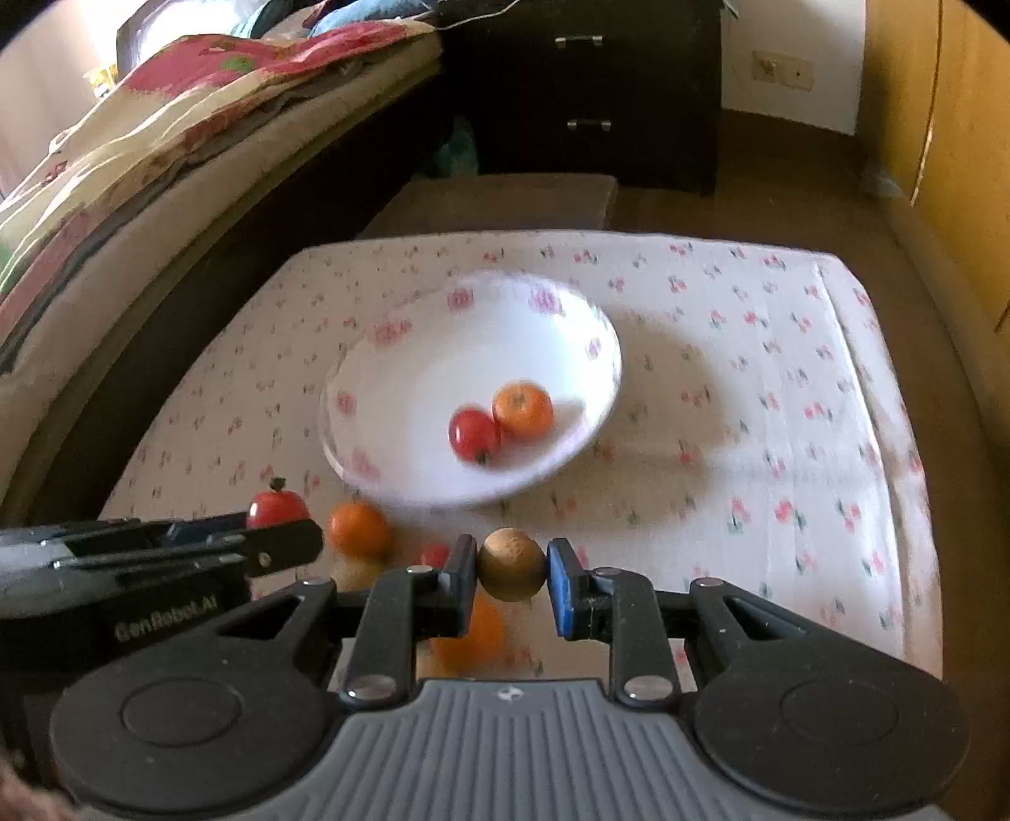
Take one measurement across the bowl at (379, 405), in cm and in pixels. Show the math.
Physical size ~ 18.5 cm
Edges: (333, 469), (608, 317)
Size in pixels = sqrt((608 - 333)**2 + (469 - 317)**2) = 314 px
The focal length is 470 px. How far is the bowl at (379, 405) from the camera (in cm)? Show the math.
Depth = focal length * physical size / size in pixels = 470 * 18.5 / 314 = 27.7 cm
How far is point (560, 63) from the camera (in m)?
0.729
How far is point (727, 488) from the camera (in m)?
0.236
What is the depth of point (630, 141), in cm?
83.8
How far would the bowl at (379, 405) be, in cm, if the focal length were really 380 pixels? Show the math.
Depth = focal length * physical size / size in pixels = 380 * 18.5 / 314 = 22.4 cm
